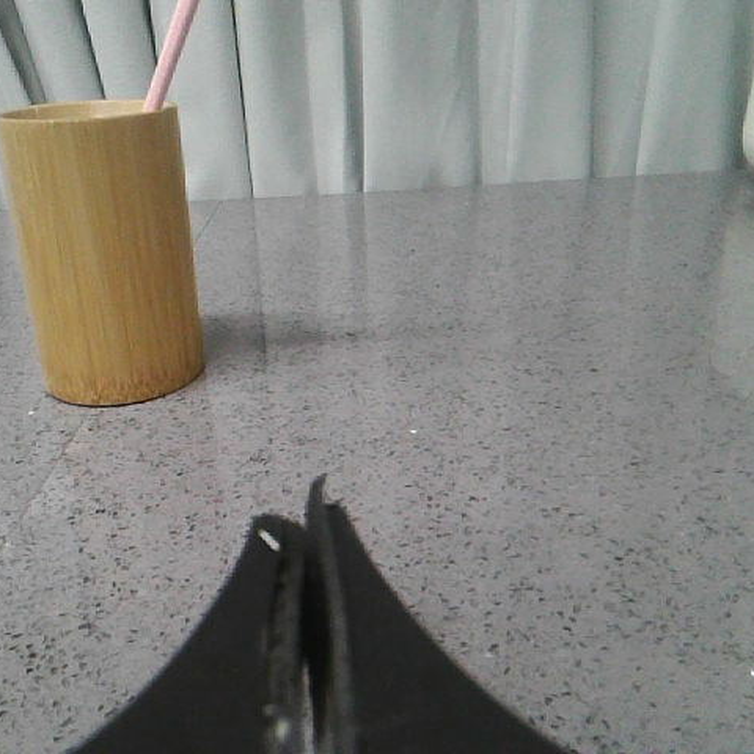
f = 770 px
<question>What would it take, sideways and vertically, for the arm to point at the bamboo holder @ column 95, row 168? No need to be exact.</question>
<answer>Move 8 cm to the left and 3 cm up to align with the bamboo holder @ column 95, row 168.</answer>
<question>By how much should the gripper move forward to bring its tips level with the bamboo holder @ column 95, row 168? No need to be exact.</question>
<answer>Approx. 23 cm.</answer>
